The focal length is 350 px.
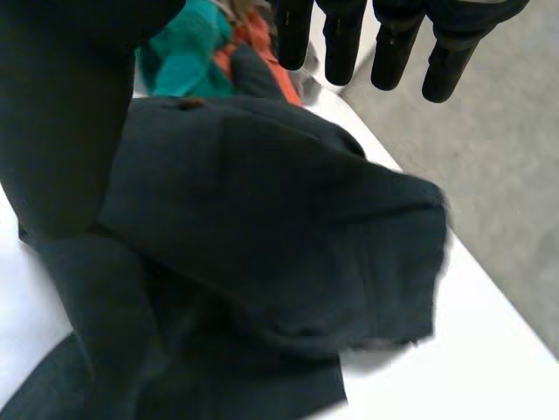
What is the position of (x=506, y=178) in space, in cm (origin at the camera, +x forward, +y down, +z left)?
(63.1, -5.2, -42.5)

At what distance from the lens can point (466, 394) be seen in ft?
1.12

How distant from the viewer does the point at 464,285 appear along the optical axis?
1.743 ft

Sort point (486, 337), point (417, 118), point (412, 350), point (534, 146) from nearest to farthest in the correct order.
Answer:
point (412, 350) → point (486, 337) → point (534, 146) → point (417, 118)

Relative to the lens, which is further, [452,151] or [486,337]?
[452,151]

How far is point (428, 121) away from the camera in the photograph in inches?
30.00

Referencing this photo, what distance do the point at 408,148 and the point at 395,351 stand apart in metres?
0.58

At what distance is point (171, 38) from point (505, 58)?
62.8 cm

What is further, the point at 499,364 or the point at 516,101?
the point at 516,101

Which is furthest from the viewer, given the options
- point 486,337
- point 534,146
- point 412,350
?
point 534,146

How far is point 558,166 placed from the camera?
57.1 centimetres

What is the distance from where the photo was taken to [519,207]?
2.004ft

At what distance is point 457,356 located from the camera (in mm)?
378

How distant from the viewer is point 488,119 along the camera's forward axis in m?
0.66

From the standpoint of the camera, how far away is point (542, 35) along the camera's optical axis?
1.978 feet

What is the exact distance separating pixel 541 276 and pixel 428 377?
15.65 inches

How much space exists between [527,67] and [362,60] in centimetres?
39.3

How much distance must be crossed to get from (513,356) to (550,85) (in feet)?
1.50

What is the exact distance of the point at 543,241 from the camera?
577 millimetres

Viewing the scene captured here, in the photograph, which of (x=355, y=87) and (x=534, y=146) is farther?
(x=355, y=87)

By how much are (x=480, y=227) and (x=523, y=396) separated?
1.087ft

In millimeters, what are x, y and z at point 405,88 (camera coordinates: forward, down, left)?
(816, -281, -308)

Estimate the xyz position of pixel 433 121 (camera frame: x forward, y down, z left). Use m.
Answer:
(0.753, -0.189, -0.346)
